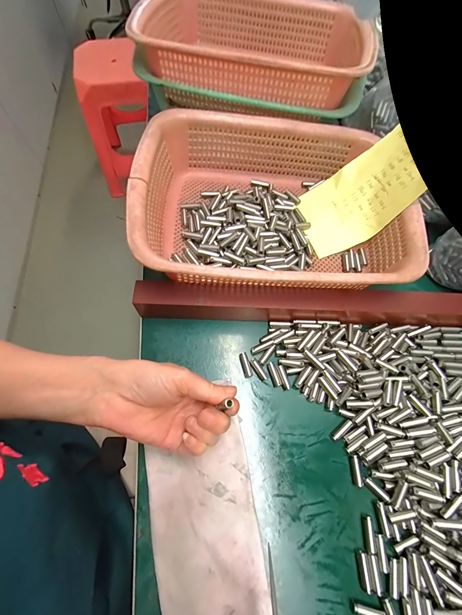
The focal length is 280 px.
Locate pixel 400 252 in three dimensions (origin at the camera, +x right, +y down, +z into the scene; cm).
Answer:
(17.9, -5.9, 29.5)

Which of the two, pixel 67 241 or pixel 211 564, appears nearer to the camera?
pixel 211 564

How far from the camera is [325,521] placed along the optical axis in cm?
23.9

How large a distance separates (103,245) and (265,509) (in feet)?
5.100

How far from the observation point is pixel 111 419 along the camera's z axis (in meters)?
0.208

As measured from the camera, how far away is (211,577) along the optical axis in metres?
0.216

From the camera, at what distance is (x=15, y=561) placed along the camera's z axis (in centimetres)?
13.6

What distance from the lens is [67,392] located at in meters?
0.213

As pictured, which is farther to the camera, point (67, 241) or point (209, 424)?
point (67, 241)

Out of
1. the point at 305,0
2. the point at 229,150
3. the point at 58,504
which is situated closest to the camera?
the point at 58,504

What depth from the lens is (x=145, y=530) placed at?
0.227 meters

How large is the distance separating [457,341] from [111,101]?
4.261ft

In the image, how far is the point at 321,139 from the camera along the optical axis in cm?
34.7

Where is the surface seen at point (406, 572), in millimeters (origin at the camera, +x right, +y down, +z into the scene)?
(140, 212, 222)

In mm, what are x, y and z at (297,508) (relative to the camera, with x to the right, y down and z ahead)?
(58, 175, 241)

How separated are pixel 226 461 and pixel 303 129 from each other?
377 mm

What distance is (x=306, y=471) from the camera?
0.830 ft

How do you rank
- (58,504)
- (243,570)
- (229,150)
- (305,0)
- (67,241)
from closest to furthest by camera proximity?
(58,504), (243,570), (229,150), (305,0), (67,241)

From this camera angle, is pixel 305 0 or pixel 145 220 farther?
pixel 305 0

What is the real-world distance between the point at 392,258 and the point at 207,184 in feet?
0.817

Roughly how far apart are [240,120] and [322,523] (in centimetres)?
42.4

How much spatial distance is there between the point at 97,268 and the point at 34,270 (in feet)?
0.989

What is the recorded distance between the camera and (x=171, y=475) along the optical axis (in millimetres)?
241
